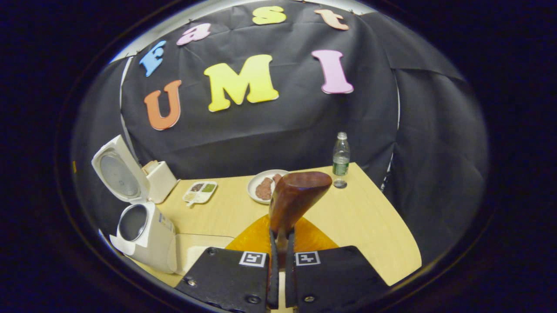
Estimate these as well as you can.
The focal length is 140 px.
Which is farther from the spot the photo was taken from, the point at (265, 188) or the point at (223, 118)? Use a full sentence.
Checking the point at (265, 188) against the point at (223, 118), the farther from the camera turns out to be the point at (223, 118).
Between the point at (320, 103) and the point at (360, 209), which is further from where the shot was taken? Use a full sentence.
Comparing the point at (320, 103) and the point at (360, 209), the more distant object is the point at (320, 103).
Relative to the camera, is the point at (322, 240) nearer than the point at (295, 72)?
yes
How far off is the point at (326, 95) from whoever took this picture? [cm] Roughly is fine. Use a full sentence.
The image puts the point at (326, 95) at a depth of 62 centimeters.
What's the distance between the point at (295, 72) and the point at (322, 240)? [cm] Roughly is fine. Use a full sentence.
The distance from the point at (295, 72) to the point at (322, 240) is 75 centimeters.
